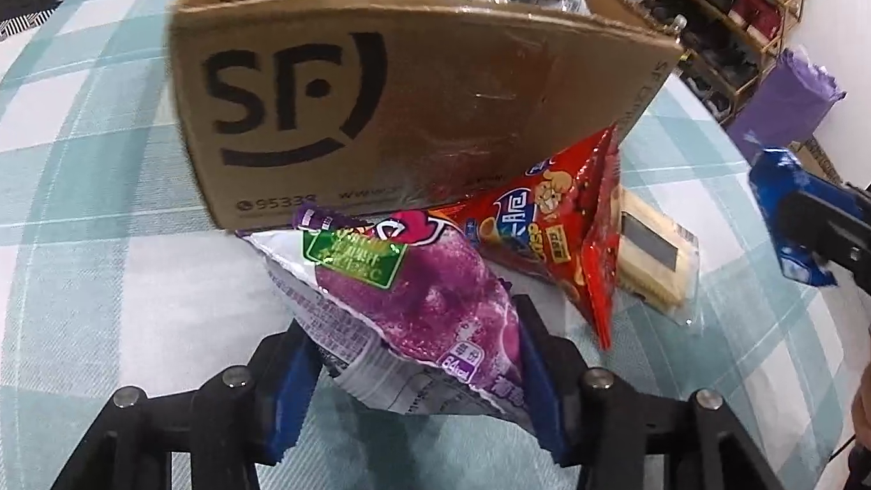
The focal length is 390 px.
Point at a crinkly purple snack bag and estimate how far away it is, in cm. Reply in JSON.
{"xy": [411, 304], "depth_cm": 9.6}
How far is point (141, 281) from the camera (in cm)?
17.6
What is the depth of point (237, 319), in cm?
18.0
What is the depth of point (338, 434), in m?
0.16
